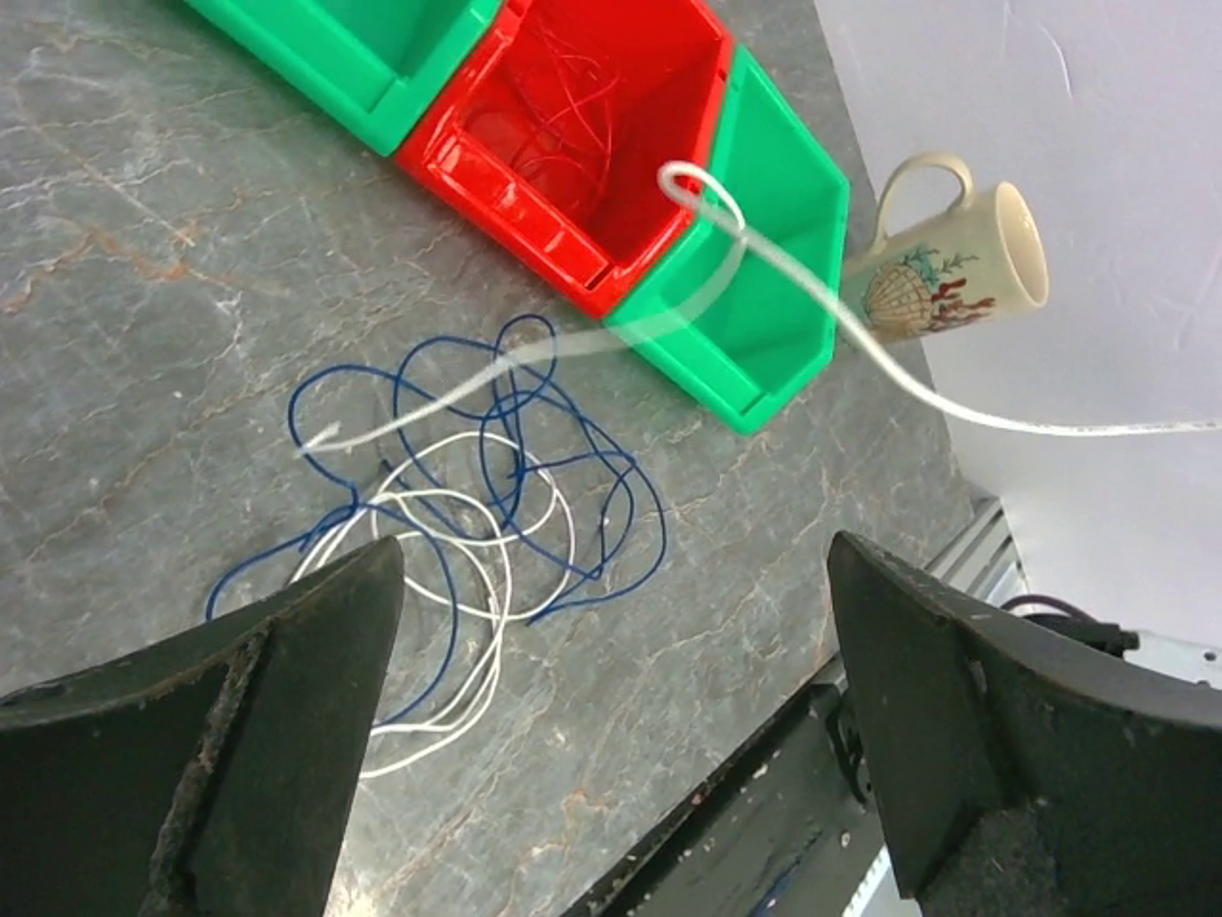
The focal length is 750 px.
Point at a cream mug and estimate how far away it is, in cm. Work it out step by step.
Location: (946, 258)
Edges: (914, 155), (958, 327)
Size in the image = √((958 − 914)² + (327 − 155)²) = 178 px
Physical size ≈ 12.6 cm
Distance from the camera = focal length × physical size ÷ size in the image = 750 × 12.6 ÷ 178 = 53.1 cm
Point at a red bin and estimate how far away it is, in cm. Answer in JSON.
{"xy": [506, 182], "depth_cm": 32.3}
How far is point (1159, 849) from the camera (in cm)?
6.0
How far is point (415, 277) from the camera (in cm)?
33.3
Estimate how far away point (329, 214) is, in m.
0.309
